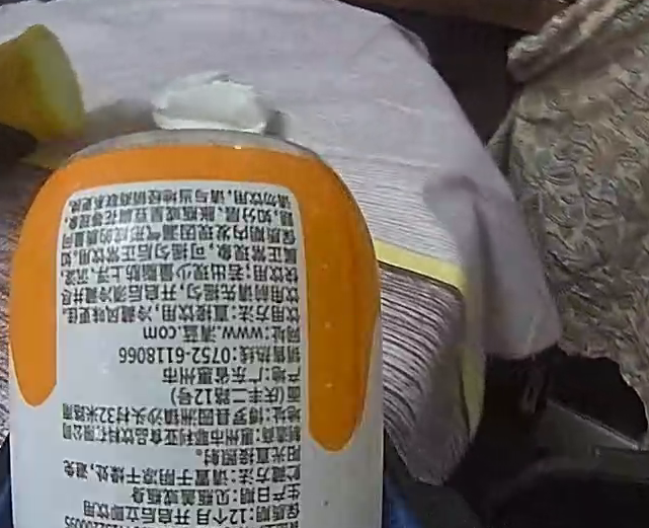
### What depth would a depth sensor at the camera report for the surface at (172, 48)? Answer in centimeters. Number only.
44.8

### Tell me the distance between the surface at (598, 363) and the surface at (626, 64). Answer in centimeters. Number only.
35.2

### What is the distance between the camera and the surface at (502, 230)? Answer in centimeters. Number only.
28.9

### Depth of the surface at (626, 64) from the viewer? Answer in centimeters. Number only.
47.0

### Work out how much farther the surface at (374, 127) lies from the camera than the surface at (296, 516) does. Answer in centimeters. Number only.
24.3

